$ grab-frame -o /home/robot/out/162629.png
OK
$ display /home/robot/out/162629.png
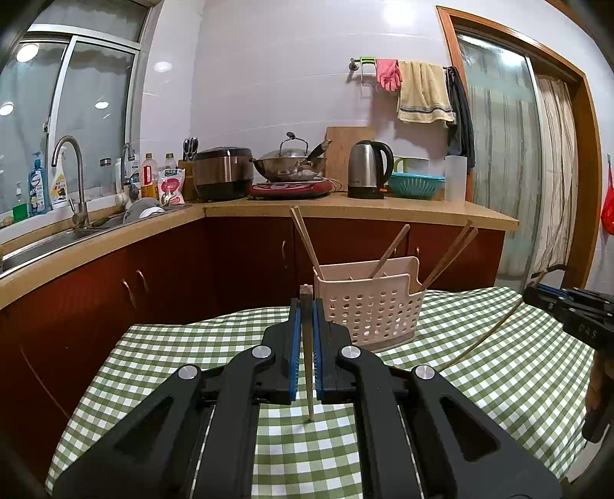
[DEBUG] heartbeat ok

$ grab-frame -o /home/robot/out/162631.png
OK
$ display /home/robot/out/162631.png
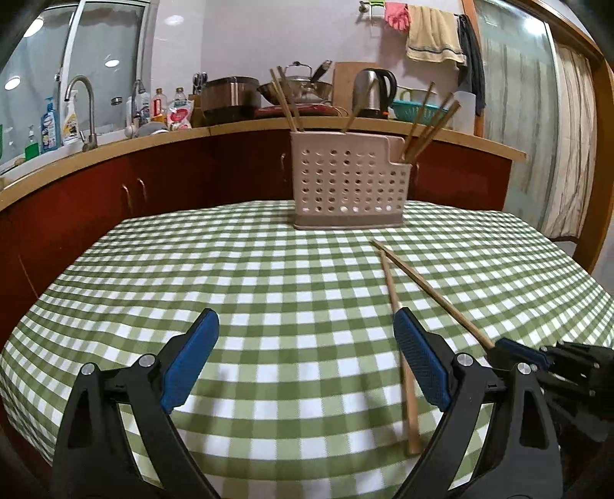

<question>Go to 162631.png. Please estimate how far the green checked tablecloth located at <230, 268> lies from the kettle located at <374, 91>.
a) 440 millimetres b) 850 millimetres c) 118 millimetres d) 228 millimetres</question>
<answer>b) 850 millimetres</answer>
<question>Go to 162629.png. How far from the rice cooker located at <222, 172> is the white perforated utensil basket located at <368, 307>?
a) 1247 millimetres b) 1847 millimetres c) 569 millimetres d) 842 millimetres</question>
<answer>d) 842 millimetres</answer>
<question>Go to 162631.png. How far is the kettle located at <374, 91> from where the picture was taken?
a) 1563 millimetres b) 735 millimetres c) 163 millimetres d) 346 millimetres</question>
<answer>b) 735 millimetres</answer>
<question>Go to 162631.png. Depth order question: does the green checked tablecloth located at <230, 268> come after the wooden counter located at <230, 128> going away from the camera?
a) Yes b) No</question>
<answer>b) No</answer>
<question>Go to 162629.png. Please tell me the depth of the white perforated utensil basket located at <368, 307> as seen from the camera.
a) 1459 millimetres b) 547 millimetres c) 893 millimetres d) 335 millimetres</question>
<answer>d) 335 millimetres</answer>
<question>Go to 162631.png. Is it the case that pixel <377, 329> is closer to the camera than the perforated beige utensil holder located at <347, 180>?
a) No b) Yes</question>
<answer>b) Yes</answer>
